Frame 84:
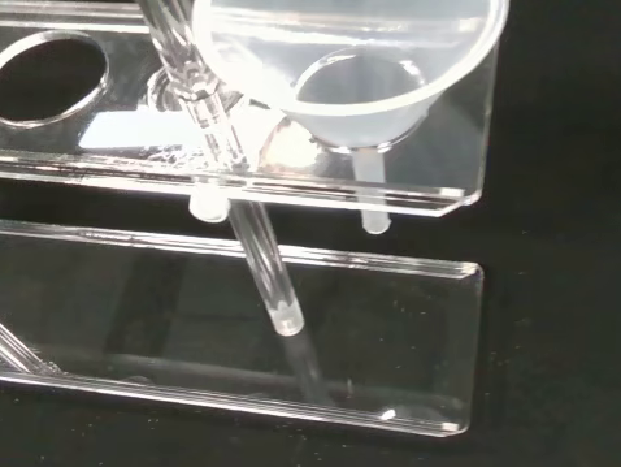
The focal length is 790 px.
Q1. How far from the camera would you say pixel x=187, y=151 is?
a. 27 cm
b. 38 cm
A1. a.

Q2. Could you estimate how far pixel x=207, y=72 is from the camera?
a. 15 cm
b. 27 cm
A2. b.

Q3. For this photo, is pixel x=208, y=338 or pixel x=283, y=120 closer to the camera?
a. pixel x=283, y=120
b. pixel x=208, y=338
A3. a.

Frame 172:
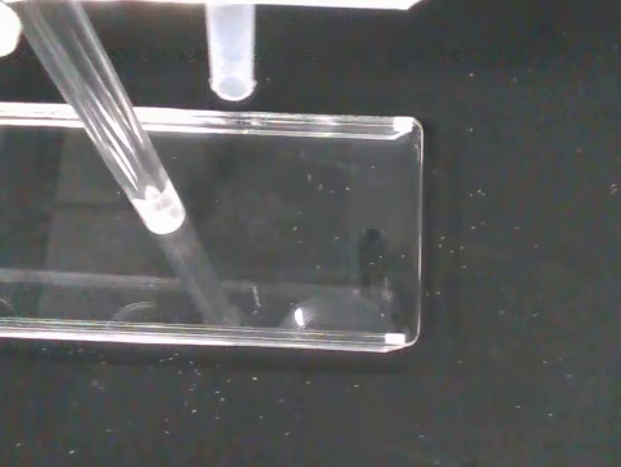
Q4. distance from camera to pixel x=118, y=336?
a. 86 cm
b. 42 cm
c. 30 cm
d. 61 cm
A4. c.

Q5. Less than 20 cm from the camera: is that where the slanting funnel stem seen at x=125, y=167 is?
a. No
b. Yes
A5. a.

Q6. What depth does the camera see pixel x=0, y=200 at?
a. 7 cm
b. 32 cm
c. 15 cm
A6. b.

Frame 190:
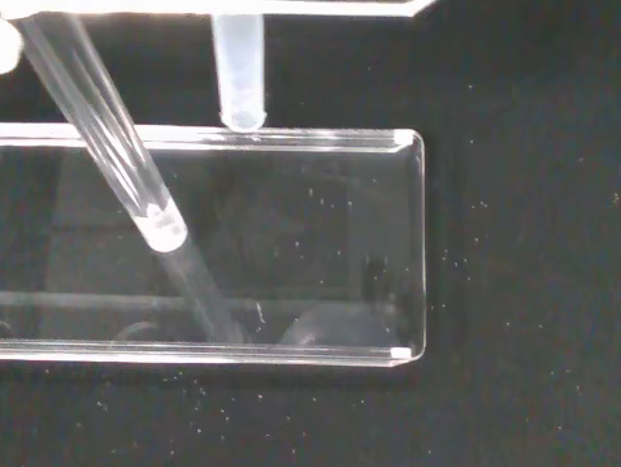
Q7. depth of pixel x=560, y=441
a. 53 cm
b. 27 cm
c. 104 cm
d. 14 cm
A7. b.

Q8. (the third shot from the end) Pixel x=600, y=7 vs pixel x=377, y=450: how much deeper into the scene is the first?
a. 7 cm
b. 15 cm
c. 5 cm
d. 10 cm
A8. b.

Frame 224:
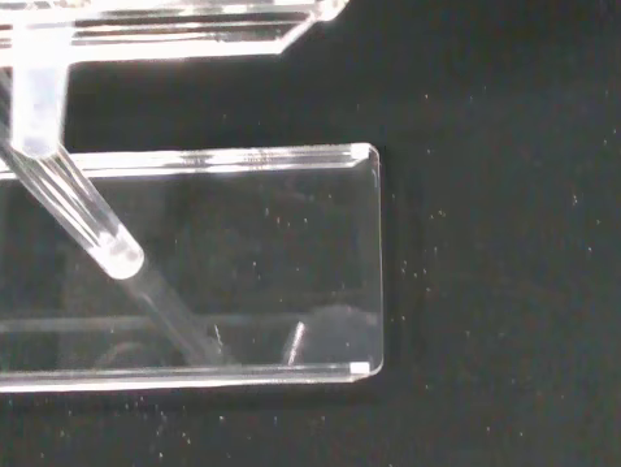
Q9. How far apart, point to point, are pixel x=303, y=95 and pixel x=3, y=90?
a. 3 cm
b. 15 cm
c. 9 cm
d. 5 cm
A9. b.

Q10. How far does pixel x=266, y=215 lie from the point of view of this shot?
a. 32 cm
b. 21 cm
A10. a.

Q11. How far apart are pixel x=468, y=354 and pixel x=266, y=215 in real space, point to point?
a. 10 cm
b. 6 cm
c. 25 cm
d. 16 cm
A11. a.

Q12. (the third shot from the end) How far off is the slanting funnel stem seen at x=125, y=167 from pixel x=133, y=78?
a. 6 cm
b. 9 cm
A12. b.

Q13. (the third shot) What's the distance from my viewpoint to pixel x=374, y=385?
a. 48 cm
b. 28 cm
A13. b.

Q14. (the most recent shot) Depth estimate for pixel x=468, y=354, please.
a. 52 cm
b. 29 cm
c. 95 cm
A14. b.

